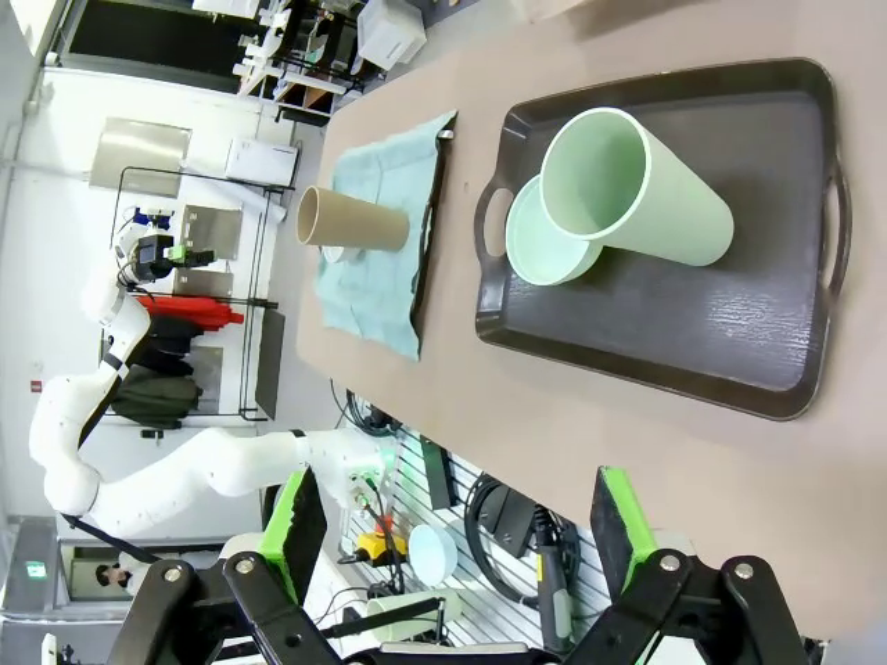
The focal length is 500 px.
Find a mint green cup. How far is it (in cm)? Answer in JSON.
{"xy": [617, 190], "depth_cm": 36.1}
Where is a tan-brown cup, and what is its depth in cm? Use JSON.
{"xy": [334, 220], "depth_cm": 66.0}
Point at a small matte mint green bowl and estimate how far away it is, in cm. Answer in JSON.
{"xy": [546, 256], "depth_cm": 48.0}
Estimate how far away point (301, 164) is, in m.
3.89
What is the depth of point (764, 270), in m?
0.34
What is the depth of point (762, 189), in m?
0.34
